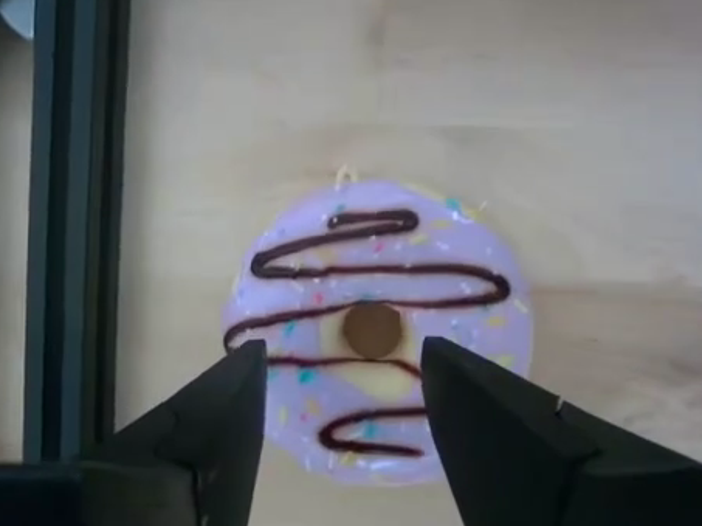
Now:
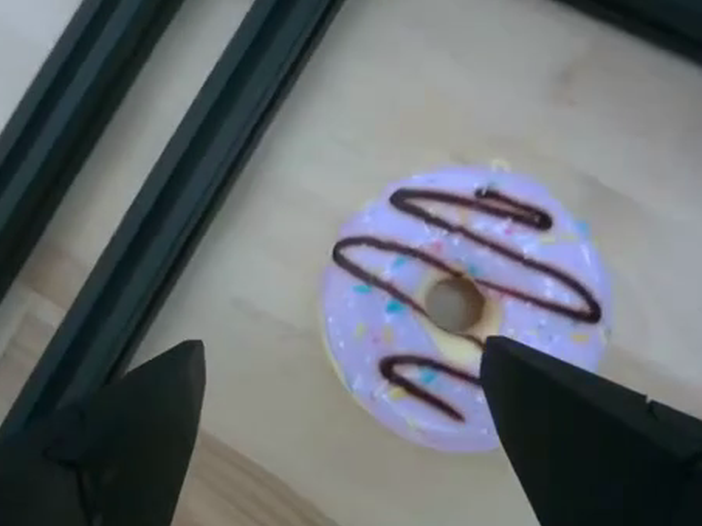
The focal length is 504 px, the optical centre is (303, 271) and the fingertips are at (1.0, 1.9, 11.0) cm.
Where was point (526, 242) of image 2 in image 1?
[400, 251]
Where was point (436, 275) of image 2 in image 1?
[334, 319]
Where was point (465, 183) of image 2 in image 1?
[314, 220]
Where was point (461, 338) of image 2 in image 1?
[388, 368]
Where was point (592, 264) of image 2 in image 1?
[478, 238]
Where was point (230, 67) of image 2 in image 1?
[44, 180]
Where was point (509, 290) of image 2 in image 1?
[409, 303]
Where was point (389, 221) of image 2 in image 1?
[260, 294]
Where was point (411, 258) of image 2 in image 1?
[298, 320]
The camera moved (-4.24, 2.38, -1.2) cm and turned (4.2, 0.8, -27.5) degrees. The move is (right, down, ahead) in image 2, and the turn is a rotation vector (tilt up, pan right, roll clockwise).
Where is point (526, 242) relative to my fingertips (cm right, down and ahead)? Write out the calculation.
Same point in image 1: (400, 251)
Lens distortion: small
Without the rotation = (400, 251) rotated by (-4.2, -0.8, 27.5) degrees = (383, 332)
Disparity in x = 383 - 526 = -143 px
Pixels from centre = 383 - 303 = 80 px
Depth = (focal length · move right - pixels from centre · move ahead) / disparity = (504 · (-4.24) - 80 · (-1.2)) / (-143) = (-2136.96 - (-96)) / (-143) = -2040.96 / (-143) = 14.3 cm
Right of the camera = (x - centre x) · depth / focal length = (526 - 303) · 14.3 / 504 = 6.3 cm
Down from the camera = (y - centre y) · depth / focal length = (242 - 271) · 14.3 / 504 = -0.8 cm
Offset = (right, down, depth) - fingertips = (6.3, -0.8, 14.3) - (1.0, 1.9, 11.0) = (5.3, -2.7, 3.3) cm
Is that point where the fingertips would close? no
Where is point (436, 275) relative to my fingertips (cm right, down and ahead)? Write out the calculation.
Same point in image 1: (334, 319)
Lens distortion: small
Without the rotation = (334, 319) rotated by (-4.2, -0.8, 27.5) degrees = (293, 363)
Disparity in x = 293 - 436 = -143 px
Pixels from centre = 293 - 303 = -10 px
Depth = (focal length · move right - pixels from centre · move ahead) / disparity = (504 · (-4.24) - (-10) · (-1.2)) / (-143) = (-2136.96 - 12) / (-143) = -2148.96 / (-143) = 15.0 cm
Right of the camera = (x - centre x) · depth / focal length = (436 - 303) · 15.0 / 504 = 4.0 cm
Down from the camera = (y - centre y) · depth / focal length = (275 - 271) · 15.0 / 504 = 0.1 cm
Offset = (right, down, depth) - fingertips = (4.0, 0.1, 15.0) - (1.0, 1.9, 11.0) = (3.0, -1.8, 4.0) cm
Is that point where the fingertips would close? no
